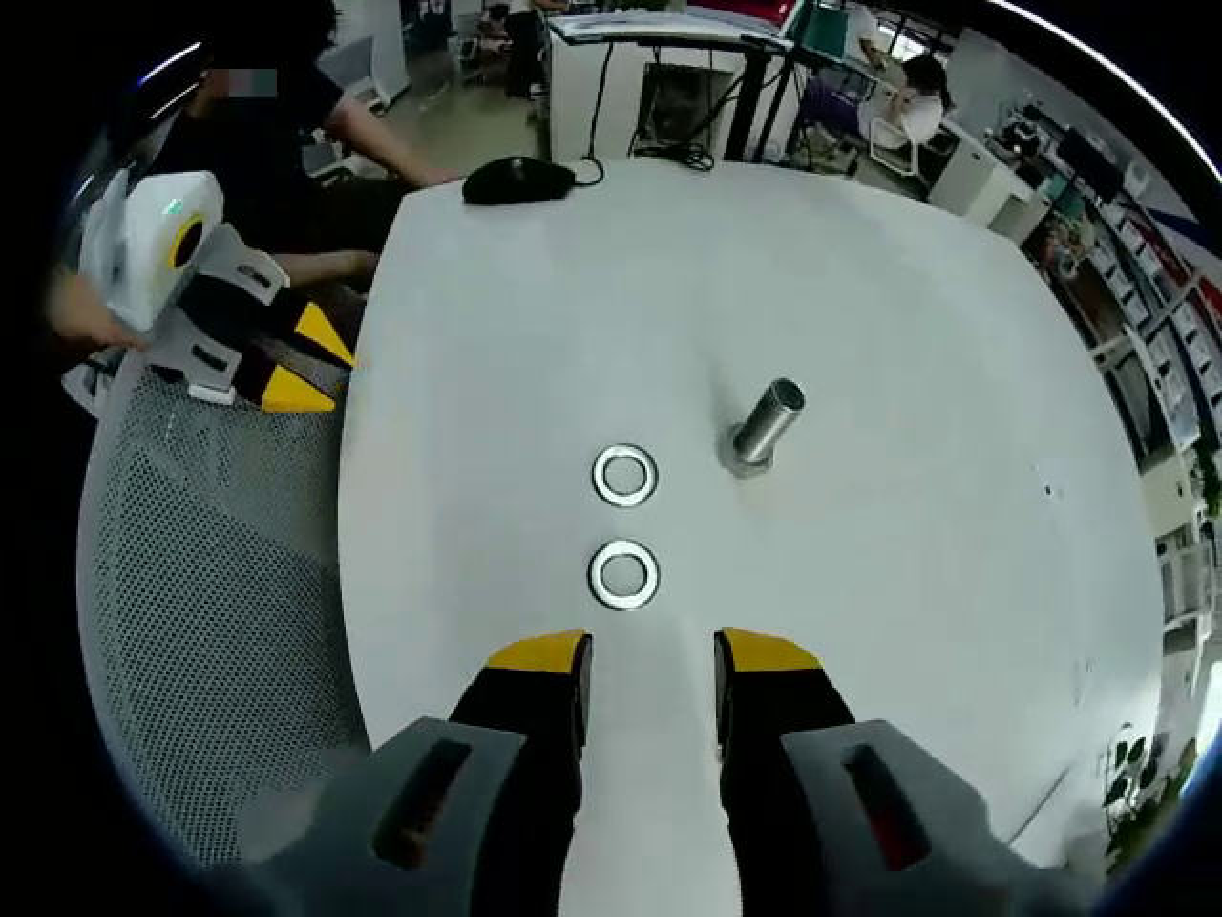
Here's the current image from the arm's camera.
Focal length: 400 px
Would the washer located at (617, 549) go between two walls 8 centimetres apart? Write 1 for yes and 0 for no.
1
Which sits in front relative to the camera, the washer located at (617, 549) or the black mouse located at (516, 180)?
the washer
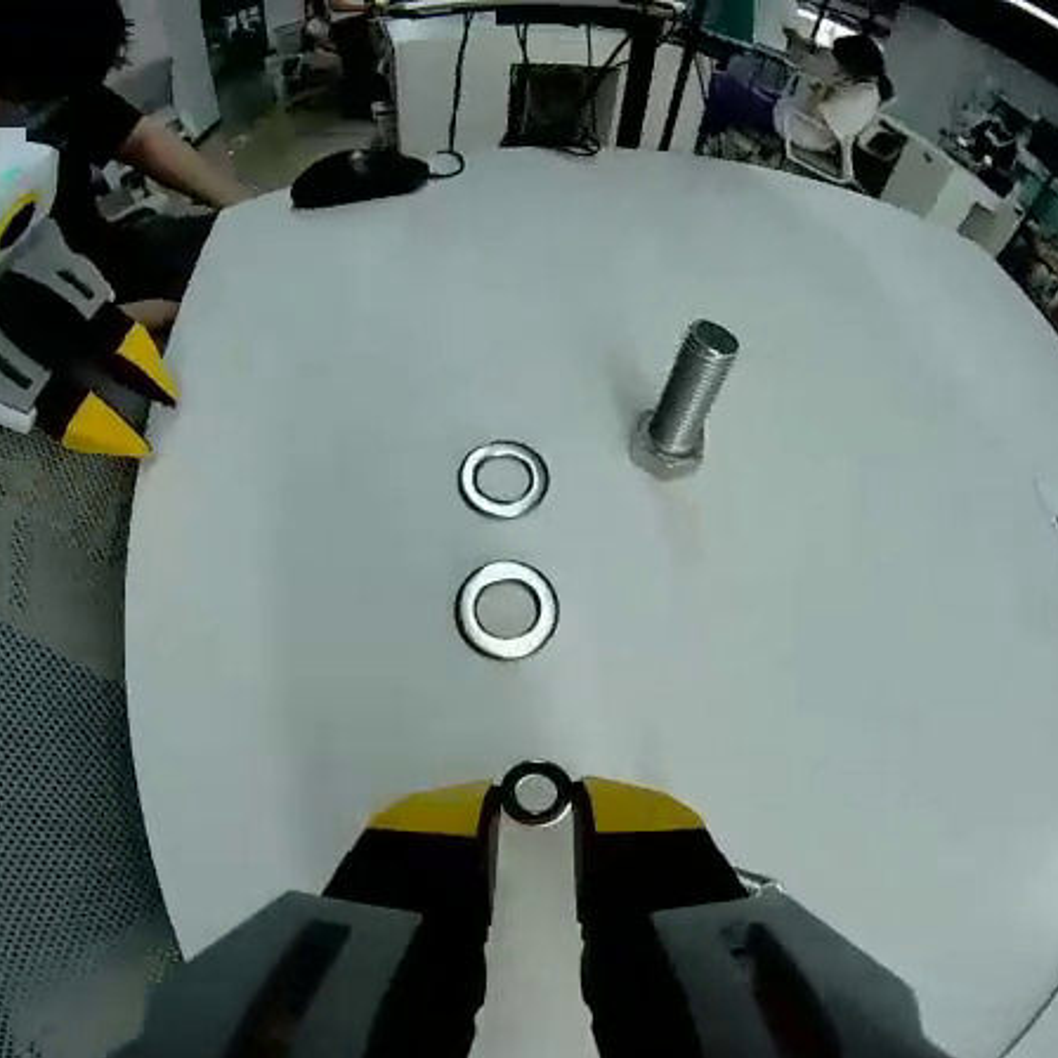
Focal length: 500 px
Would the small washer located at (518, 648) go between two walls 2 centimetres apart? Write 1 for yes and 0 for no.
0
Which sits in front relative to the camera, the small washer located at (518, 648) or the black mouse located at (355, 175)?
the small washer
